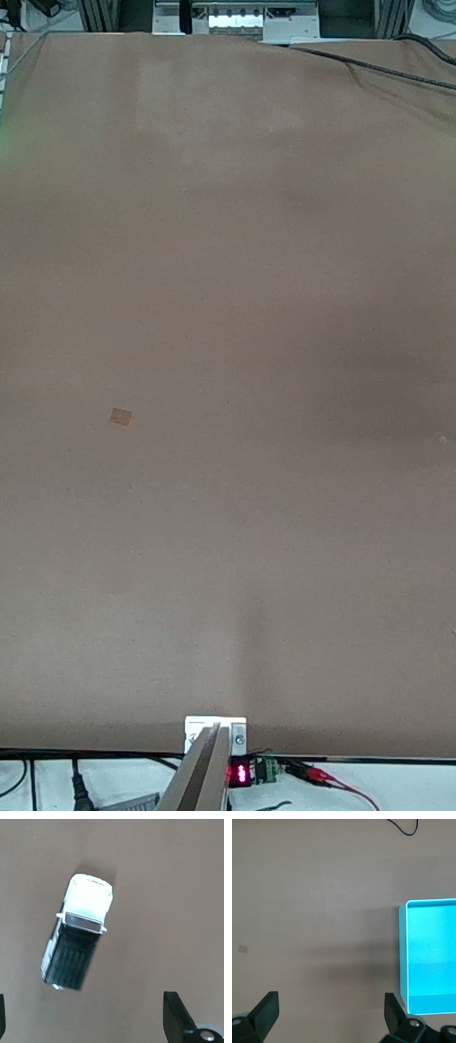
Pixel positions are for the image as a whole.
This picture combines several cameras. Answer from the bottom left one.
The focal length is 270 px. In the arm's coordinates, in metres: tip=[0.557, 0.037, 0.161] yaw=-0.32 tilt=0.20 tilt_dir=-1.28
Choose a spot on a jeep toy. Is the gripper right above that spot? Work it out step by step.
Jeep toy: pixel (77, 930)
Where the gripper would land: (78, 926)
Gap right in the image ≈ -0.001 m
Gap up in the image ≈ -0.004 m
Image right, in the arm's axes = (cos(yaw), sin(yaw)) = (cos(-0.32), sin(-0.32)) = (0.949, -0.315)
Image up, in the arm's axes = (-sin(yaw), cos(yaw)) = (0.315, 0.949)
Move = gap right × image right + gap up × image up = -0.001 × (0.949, -0.315) + (-0.004) × (0.315, 0.949) = (-0.002, -0.003) m
Goal = tip + move = (0.557, 0.037) + (-0.002, -0.003) = (0.555, 0.034) m
Length of the move = √((-0.002)² + (-0.003)²) = 0.004 m
Lined up (within 0.02 m)? 0.004 < 0.02, so yes
